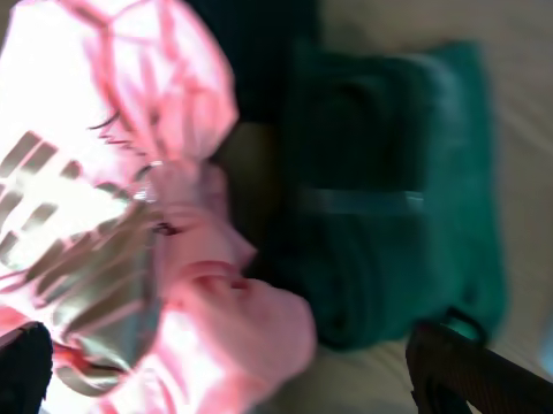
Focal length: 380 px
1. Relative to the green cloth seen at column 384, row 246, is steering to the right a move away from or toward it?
toward
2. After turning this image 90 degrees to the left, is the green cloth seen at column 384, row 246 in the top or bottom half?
top
